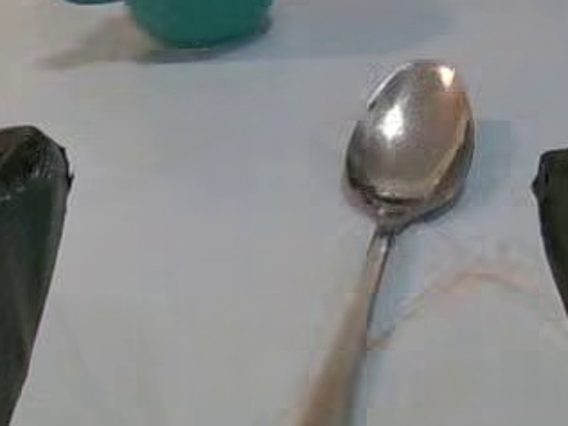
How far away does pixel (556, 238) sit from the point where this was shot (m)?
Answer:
It's 0.102 metres away.
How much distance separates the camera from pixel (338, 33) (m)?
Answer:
Looks like 0.339 metres.
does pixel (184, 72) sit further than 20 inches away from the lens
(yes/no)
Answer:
No
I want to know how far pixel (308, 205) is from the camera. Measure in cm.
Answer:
Somewhere near 23.2 centimetres.
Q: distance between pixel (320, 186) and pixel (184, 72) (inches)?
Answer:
Looks like 4.6 inches.
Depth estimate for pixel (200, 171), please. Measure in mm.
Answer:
Estimated at 256 millimetres.
